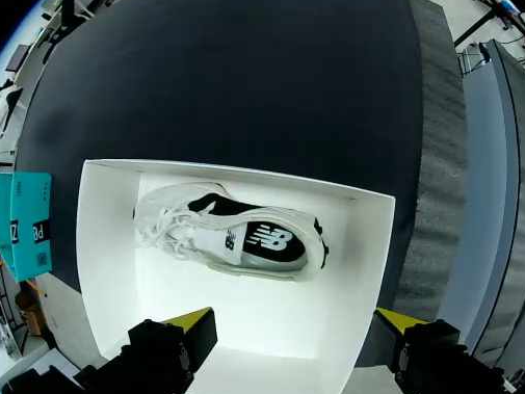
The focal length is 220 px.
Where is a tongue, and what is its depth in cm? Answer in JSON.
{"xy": [225, 244], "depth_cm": 24.6}
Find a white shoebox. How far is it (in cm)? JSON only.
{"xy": [291, 337], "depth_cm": 35.1}
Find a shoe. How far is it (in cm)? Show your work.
Pixel: (197, 222)
Endpoints: (219, 271), (239, 202)
Size in the image = √((239 - 219)² + (271 - 202)²) = 72 px
Actual size ≈ 8.7 cm
Distance = focal length × actual size / size in the image = 220 × 8.7 / 72 = 26.6 cm
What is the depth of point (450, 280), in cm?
36.4
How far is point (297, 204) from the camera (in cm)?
32.8
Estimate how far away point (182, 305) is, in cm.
34.1
